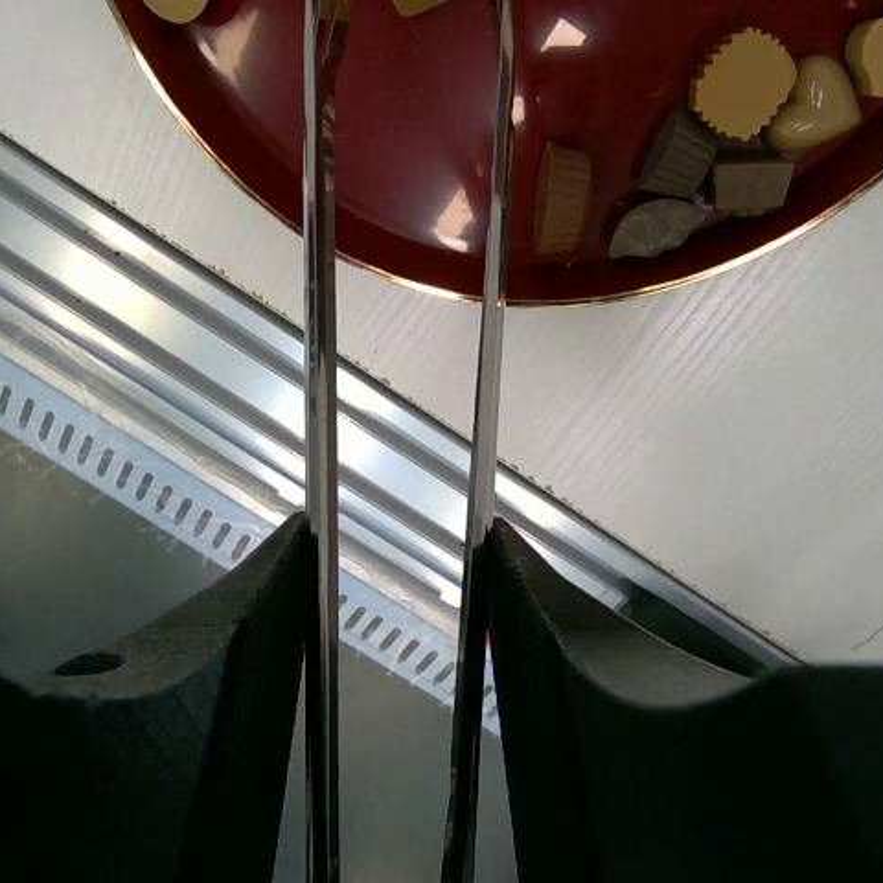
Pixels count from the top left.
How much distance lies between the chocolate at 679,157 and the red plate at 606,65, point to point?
4.0 cm

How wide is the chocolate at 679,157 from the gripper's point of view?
1.9 cm

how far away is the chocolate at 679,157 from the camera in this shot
23.1 cm

